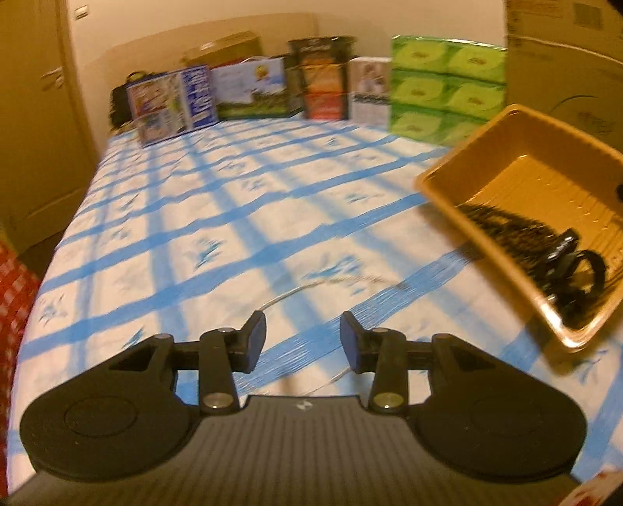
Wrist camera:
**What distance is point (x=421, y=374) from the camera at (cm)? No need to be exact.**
Close to 18 centimetres.

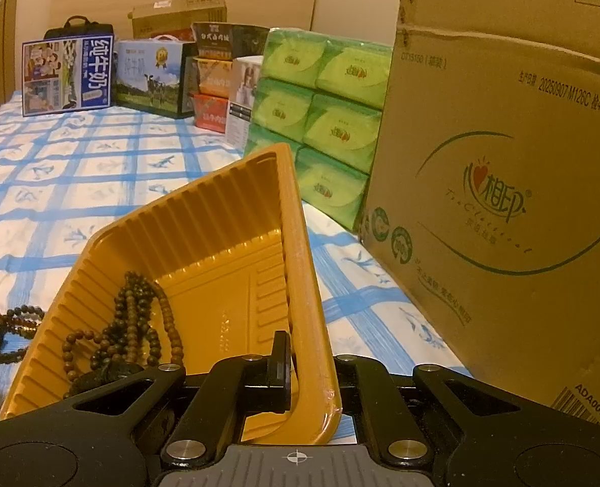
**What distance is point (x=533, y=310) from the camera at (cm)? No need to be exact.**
Close to 24 centimetres.

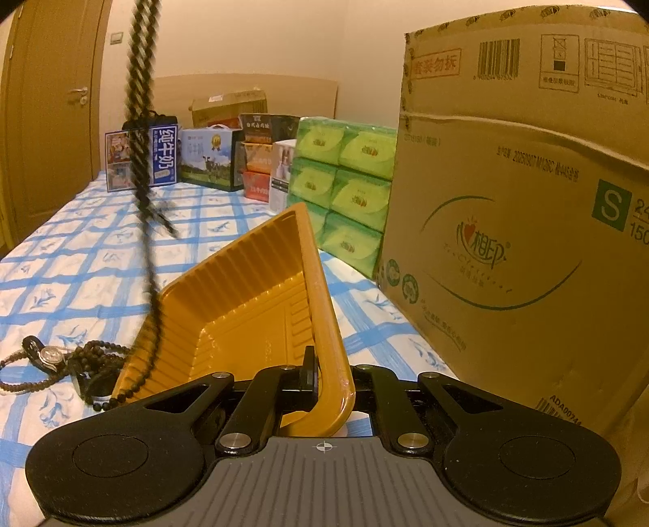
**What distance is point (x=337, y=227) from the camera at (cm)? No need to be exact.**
Close to 54 centimetres.

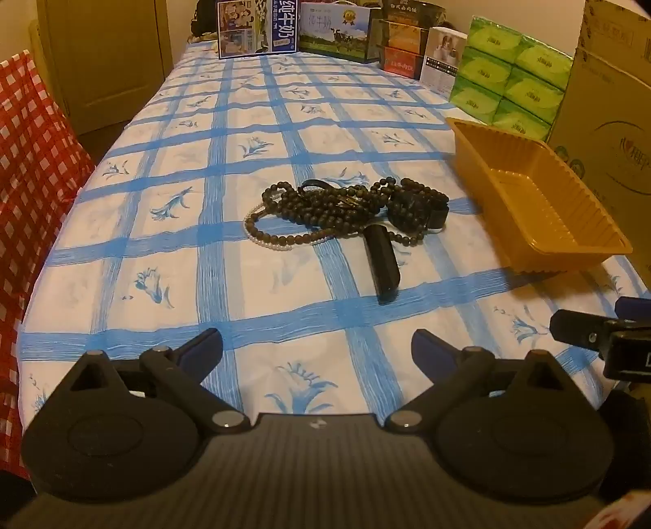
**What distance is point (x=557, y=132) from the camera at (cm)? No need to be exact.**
Close to 43 centimetres.

